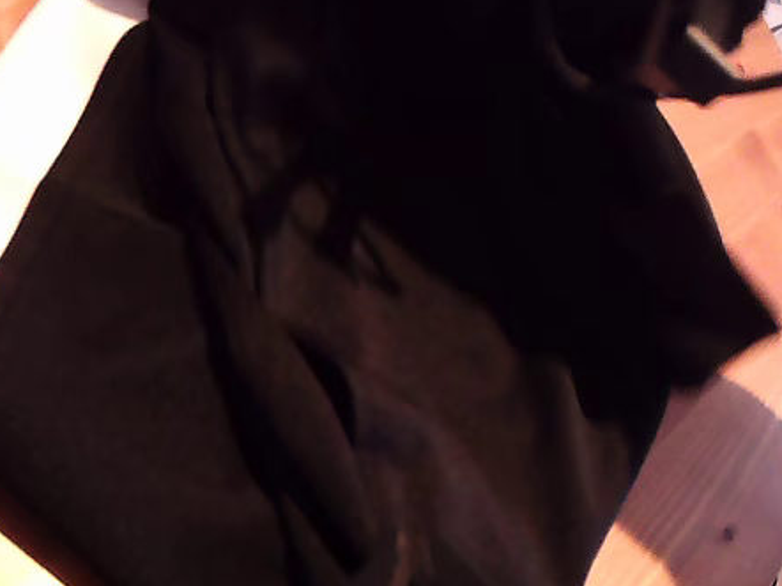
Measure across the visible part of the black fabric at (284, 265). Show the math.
Actual size ≈ 21.8 cm
Endpoints: (80, 120), (618, 502)
Size in pixels = √((618 − 80)² + (502 − 120)²) = 660 px
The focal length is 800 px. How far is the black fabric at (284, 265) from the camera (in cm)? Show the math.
Depth = focal length × actual size / size in pixels = 800 × 21.8 / 660 = 26.4 cm
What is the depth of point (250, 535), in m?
0.212
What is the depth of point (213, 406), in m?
0.216
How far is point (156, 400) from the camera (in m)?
0.207
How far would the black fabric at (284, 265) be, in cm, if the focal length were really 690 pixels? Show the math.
Depth = focal length × actual size / size in pixels = 690 × 21.8 / 660 = 22.8 cm
